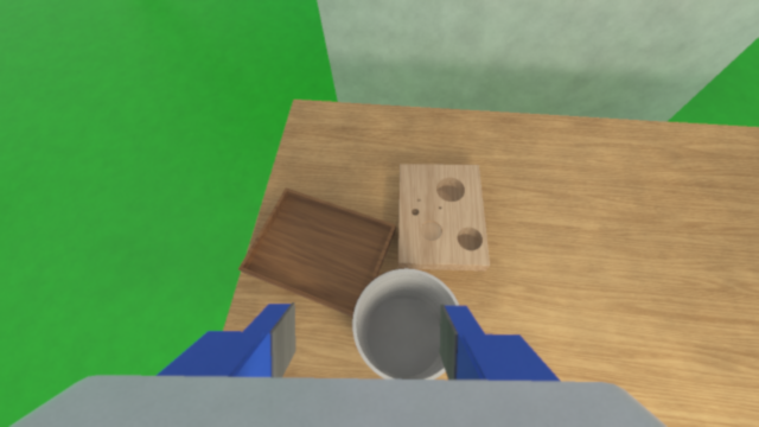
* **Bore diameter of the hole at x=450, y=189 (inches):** 1.7
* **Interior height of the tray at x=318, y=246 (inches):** 0.5
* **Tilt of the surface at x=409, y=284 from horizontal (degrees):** 89
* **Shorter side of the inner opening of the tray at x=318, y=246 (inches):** 5.1
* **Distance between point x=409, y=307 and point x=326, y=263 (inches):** 5.2
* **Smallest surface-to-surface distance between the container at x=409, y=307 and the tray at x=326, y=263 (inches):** 0.4
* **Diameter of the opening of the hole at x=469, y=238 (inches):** 1.4
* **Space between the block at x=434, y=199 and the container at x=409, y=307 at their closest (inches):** 1.5
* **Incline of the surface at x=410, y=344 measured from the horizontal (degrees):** 0
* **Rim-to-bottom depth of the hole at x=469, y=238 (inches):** 1.0
